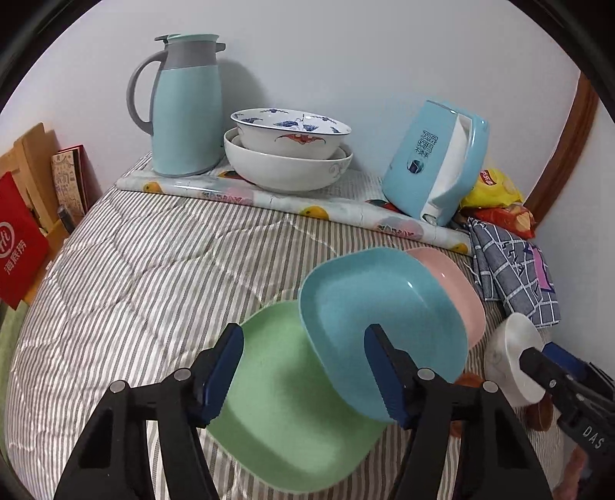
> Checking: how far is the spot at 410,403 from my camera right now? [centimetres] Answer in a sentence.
Its depth is about 6.5 cm.
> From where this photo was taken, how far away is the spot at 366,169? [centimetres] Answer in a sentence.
It's roughly 45.1 cm from the lens.
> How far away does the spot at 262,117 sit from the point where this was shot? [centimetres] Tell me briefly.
Approximately 34.3 cm.
